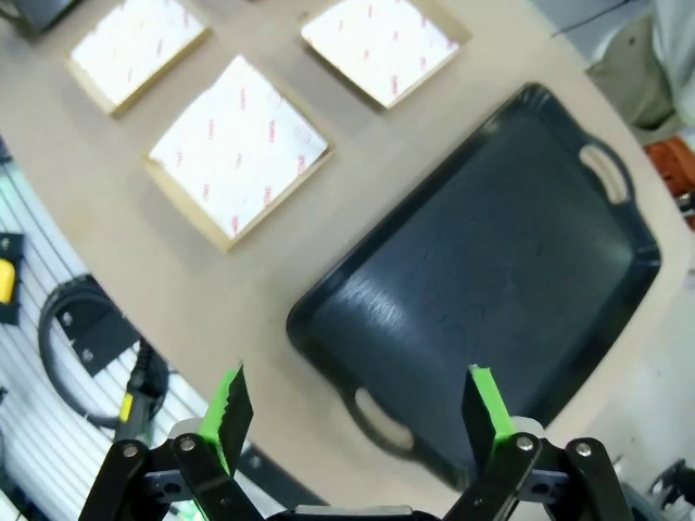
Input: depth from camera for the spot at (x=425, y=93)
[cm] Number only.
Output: 38.3
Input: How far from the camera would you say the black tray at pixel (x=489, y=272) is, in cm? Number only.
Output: 38.5
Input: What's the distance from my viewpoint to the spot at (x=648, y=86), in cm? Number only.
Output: 51.1
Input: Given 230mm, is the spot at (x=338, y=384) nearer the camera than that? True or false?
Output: false
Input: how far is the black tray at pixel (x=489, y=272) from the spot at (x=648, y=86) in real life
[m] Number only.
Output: 0.543
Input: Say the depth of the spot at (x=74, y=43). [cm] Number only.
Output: 34.2
